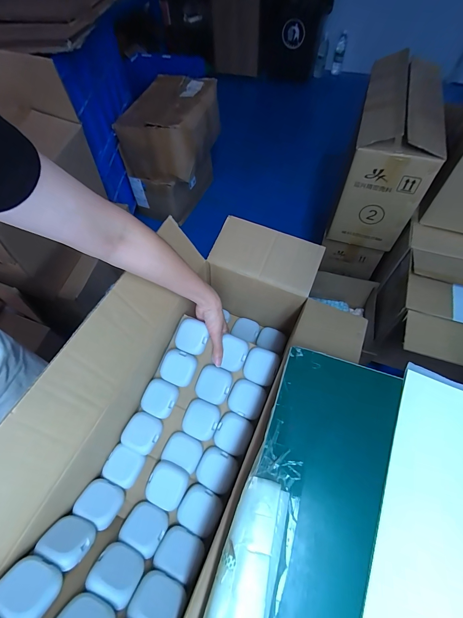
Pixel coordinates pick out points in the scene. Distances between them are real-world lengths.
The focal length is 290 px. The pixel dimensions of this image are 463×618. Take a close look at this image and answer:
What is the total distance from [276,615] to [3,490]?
0.350 meters

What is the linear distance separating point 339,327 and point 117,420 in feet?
1.428

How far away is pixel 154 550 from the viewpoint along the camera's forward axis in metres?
0.440

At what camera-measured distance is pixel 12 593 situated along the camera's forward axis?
0.342m

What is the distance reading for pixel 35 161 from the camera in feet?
0.810

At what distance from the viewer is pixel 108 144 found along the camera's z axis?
136.2cm

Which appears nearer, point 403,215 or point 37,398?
point 37,398

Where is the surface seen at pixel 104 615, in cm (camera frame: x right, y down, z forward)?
(-15.2, 36.7, 34.9)

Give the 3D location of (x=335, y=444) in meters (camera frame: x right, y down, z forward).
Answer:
(0.143, 0.187, 0.403)

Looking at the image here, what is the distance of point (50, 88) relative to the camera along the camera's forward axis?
2.963 feet

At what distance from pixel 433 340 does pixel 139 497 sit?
2.525 feet

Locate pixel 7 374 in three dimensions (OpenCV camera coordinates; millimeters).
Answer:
(-403, 118, 526)

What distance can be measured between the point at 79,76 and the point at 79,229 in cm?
111.6

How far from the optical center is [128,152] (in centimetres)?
143.3

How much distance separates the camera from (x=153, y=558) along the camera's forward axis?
431 millimetres

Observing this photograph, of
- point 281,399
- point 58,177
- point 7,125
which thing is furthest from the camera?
point 281,399

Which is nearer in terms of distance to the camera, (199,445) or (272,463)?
(272,463)

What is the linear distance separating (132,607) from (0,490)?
22.2 cm

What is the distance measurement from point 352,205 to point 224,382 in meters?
0.769

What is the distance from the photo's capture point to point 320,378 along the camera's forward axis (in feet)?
1.463

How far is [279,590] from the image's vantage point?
1.051 feet

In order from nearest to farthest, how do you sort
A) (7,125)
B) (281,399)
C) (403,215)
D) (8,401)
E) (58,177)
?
(7,125) → (58,177) → (281,399) → (8,401) → (403,215)

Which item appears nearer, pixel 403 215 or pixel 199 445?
pixel 199 445
